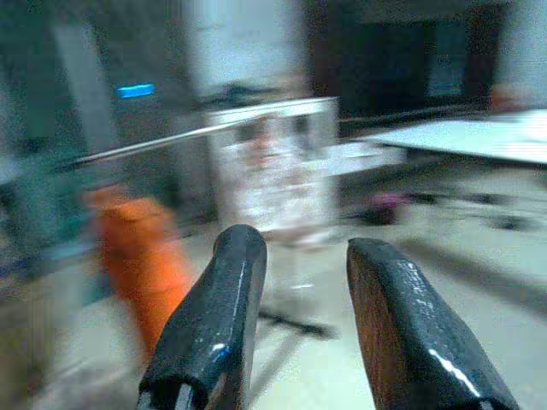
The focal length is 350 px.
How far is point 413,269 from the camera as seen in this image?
0.248ft

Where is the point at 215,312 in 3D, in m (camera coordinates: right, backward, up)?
(-0.011, -0.062, -0.019)

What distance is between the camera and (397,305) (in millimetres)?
65

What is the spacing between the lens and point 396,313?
64 mm

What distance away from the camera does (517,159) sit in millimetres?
937

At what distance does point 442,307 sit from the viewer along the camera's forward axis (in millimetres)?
65

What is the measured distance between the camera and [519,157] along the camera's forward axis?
94.6 cm

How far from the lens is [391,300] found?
6.7cm

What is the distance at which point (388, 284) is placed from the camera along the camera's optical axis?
70 mm

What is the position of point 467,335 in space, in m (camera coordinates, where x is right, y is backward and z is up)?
(0.034, -0.061, -0.023)

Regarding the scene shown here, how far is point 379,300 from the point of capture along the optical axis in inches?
2.80
